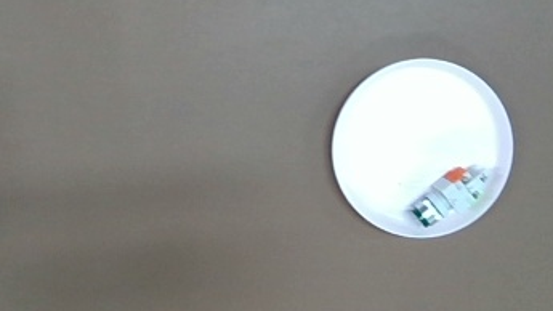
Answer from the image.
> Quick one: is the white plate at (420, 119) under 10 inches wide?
yep
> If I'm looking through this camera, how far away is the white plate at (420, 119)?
approx. 64.3 centimeters
